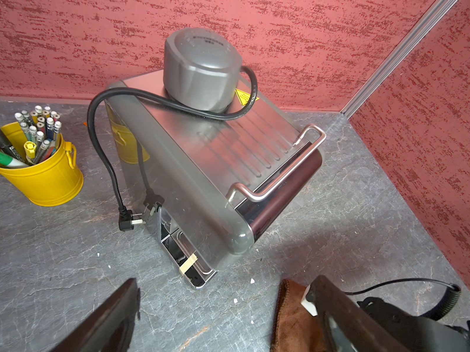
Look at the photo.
Question: The grey domed cap near (199, 69) less wide than 1 in?
Answer: no

